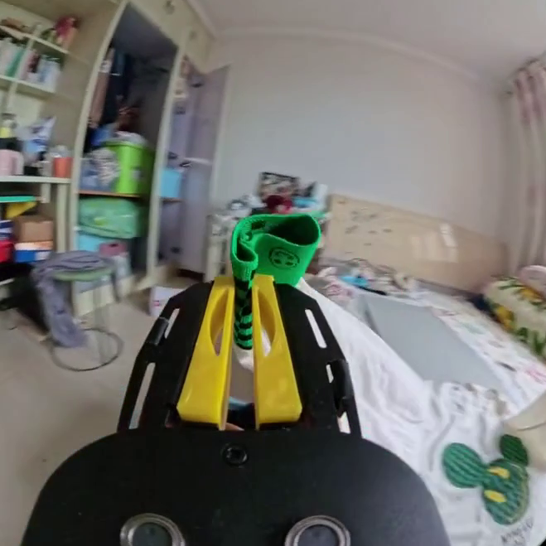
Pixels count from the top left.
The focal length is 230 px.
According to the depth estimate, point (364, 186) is 9.2ft from the camera.
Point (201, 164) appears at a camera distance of 9.6ft.
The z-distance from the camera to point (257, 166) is 9.6ft.
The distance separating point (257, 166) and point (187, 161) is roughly 3.3ft.
